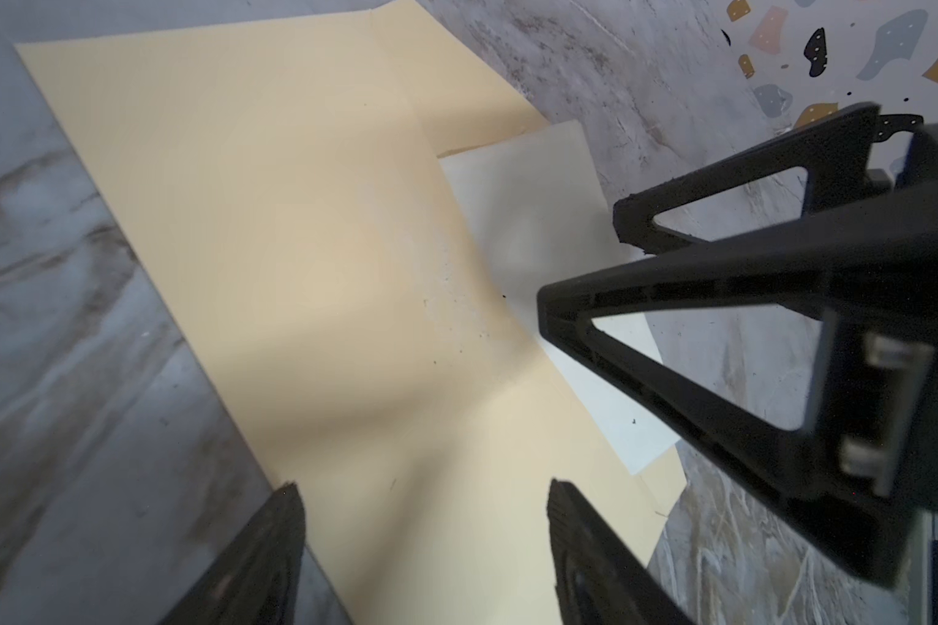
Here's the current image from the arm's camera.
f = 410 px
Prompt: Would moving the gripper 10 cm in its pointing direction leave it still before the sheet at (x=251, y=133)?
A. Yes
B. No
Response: B. No

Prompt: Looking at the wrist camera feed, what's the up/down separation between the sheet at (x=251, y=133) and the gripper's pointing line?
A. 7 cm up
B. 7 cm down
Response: A. 7 cm up

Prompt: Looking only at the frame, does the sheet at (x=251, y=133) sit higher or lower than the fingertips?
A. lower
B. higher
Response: B. higher

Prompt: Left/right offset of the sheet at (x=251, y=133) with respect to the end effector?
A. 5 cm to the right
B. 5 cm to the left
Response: B. 5 cm to the left

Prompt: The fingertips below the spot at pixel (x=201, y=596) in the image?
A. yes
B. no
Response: B. no

